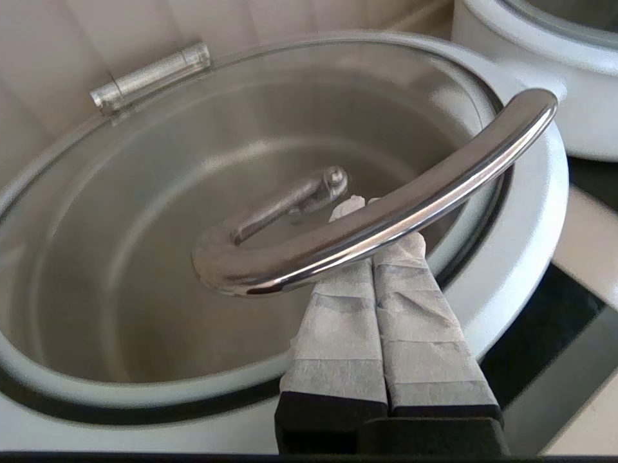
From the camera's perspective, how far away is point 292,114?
0.401 metres

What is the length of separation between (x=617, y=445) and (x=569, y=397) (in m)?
0.046

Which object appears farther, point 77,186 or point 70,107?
point 70,107

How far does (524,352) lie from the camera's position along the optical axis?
1.045ft

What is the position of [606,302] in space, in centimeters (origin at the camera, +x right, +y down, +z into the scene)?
(25.0, 6.0, 33.4)

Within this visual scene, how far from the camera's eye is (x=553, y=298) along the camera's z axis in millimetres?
339

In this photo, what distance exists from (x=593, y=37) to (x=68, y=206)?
430 millimetres

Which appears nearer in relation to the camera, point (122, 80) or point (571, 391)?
point (571, 391)

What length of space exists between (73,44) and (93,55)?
0.017 m

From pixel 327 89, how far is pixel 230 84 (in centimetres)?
9.1

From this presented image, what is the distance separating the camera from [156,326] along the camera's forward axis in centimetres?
34.4

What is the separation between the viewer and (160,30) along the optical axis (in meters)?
0.409

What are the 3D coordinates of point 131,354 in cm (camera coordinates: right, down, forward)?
(-13.3, 9.2, 31.8)

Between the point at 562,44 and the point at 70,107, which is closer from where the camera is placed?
the point at 562,44

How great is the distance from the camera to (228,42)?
0.448 metres

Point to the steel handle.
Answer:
(382, 212)

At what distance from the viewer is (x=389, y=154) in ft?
1.195

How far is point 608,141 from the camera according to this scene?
375mm
